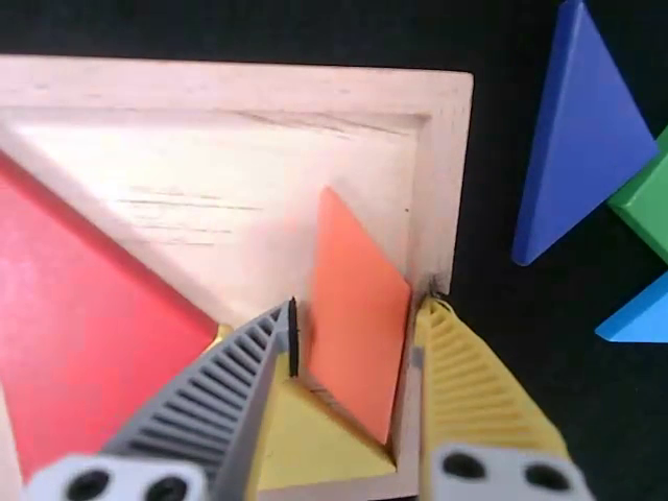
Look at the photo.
**Question:** Of the spot at 658,397 and the spot at 568,68, which one is farther from the camera?
**Answer:** the spot at 658,397

**Question:** Could you check if the spot at 409,213 is closer to the camera than 20 centimetres? Yes or no?
**Answer:** yes

**Question:** Tell me the distance from the viewpoint to the spot at 228,246. Report lengths in cm.
**Answer:** about 14.2 centimetres

